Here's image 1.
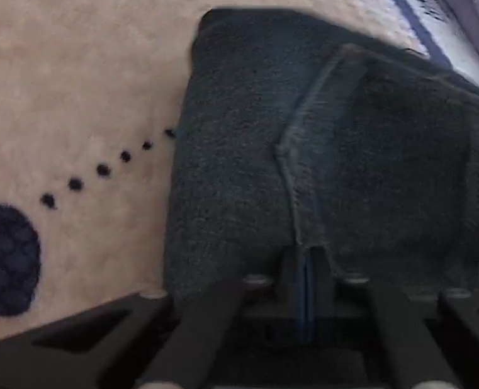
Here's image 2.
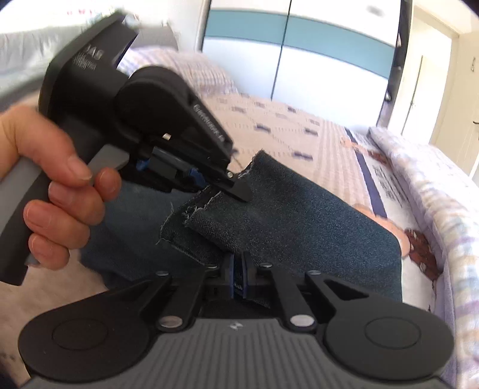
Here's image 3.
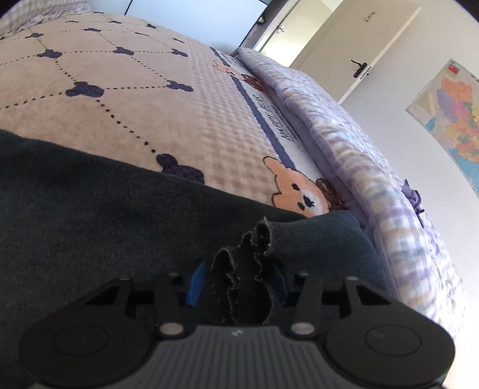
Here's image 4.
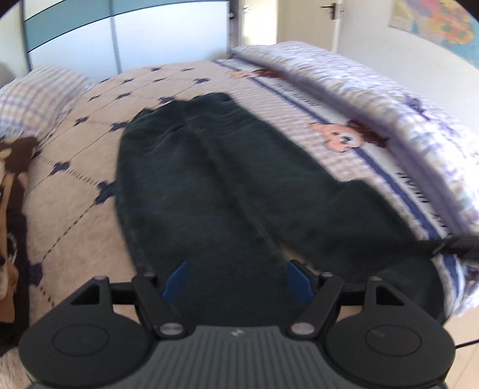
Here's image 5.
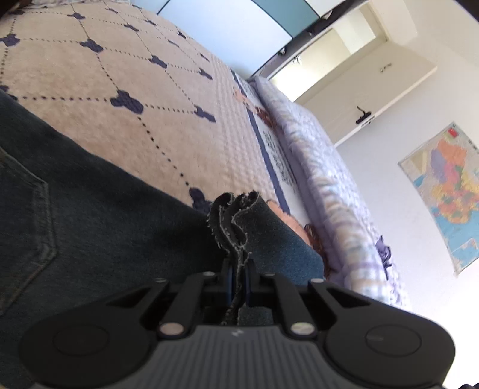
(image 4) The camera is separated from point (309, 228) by 286 millimetres.
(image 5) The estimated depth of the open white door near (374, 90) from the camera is 1615 millimetres.
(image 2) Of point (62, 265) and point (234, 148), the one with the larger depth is point (234, 148).
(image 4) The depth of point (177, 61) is 1373 millimetres.
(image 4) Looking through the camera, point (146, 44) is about 1188 millimetres away.
